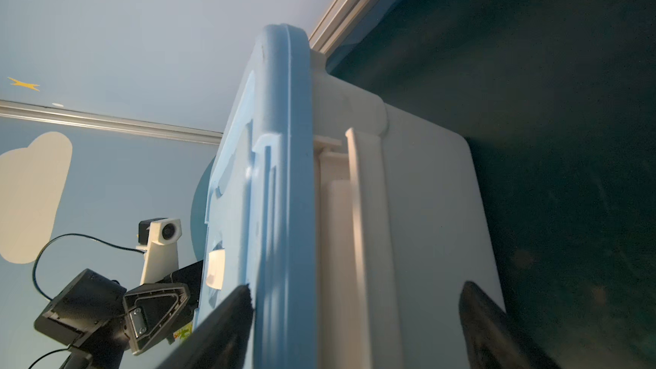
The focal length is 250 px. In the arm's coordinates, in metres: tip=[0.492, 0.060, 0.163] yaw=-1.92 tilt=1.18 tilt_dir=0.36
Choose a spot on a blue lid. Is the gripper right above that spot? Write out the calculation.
Blue lid: at (261, 199)
Going straight down, the gripper lands at: (347, 297)
Error right in the picture: about -0.009 m
Error up in the picture: about 0.033 m
Picture right, in the arm's axes = (cos(yaw), sin(yaw)) = (cos(-1.92), sin(-1.92)) = (-0.342, -0.940)
Picture up, in the arm's axes = (-sin(yaw), cos(yaw)) = (0.940, -0.342)
Move = error right * picture right + error up * picture up = -0.009 * (-0.342, -0.940) + 0.033 * (0.940, -0.342) = (0.034, -0.003) m
Target = tip + move = (0.492, 0.060) + (0.034, -0.003) = (0.526, 0.057) m
Length of the move = sqrt(0.034^2 + (-0.003)^2) = 0.034 m
Lined up (within 0.02 m)? 0.034 >= 0.02, so no
